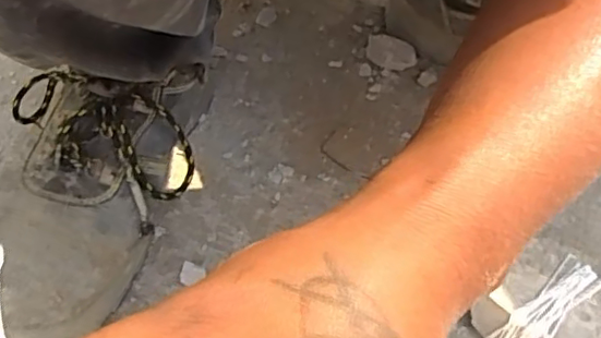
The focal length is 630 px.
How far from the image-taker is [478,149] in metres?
0.178

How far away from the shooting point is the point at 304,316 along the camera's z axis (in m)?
0.148

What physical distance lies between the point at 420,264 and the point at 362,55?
411 mm

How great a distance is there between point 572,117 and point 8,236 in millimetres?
297

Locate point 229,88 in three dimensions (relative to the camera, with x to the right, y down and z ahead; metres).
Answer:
(-0.061, -0.067, 0.517)

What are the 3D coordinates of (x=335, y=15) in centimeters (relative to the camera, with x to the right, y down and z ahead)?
(3.0, -14.5, 59.1)

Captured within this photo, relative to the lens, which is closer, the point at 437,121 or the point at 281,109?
the point at 437,121

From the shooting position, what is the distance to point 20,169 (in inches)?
15.04

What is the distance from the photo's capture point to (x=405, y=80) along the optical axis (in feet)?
1.785

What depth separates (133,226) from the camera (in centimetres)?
37.6

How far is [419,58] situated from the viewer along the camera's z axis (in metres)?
0.560

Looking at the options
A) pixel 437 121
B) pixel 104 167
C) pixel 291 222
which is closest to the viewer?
pixel 437 121

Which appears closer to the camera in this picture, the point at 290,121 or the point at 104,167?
the point at 104,167

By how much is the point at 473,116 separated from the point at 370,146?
0.310 metres

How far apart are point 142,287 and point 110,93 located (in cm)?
13.0

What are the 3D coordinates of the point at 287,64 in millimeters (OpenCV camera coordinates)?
(-14, -91, 543)

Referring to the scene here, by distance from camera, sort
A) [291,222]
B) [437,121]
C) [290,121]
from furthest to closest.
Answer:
[290,121]
[291,222]
[437,121]

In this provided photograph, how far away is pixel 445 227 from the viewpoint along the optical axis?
0.561 ft

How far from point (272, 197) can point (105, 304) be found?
142 mm

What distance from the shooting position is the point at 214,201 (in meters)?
0.448

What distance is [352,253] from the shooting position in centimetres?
16.2
